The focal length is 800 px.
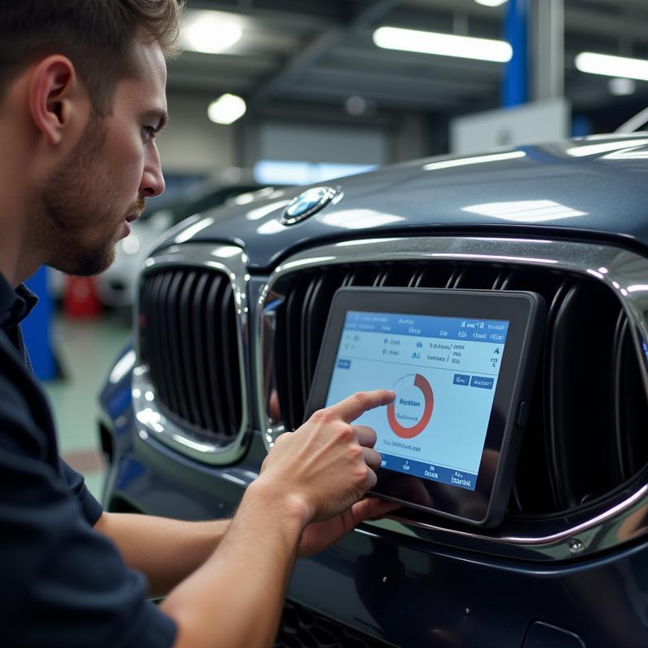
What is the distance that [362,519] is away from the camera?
100 centimetres

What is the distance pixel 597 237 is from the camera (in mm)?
843

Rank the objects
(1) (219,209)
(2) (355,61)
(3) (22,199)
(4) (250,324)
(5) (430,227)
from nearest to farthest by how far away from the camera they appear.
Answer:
(3) (22,199)
(5) (430,227)
(4) (250,324)
(1) (219,209)
(2) (355,61)

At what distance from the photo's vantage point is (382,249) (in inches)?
42.5

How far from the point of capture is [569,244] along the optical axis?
0.86 meters

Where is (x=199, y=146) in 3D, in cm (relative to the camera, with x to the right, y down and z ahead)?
(-238, -339, 1549)

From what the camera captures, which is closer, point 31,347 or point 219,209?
point 219,209

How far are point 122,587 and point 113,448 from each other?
3.91 ft

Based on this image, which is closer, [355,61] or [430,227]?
[430,227]

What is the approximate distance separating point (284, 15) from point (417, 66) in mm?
4341

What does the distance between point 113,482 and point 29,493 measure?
3.51ft

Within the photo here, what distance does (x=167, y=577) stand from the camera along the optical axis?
3.77 ft

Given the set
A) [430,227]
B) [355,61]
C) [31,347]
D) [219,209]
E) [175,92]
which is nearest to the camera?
[430,227]

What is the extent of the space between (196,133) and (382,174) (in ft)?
48.2

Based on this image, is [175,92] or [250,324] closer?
[250,324]

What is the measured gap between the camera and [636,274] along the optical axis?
0.79m

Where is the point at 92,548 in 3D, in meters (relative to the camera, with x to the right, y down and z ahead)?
(-0.19, 0.18, 0.66)

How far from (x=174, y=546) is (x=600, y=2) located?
10120 millimetres

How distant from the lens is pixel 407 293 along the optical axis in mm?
1027

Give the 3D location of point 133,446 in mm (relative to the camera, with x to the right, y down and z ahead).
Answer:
(-386, 248, 1632)

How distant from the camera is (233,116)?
15.4 metres

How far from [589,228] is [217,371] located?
0.78 metres

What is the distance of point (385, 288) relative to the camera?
3.49 feet
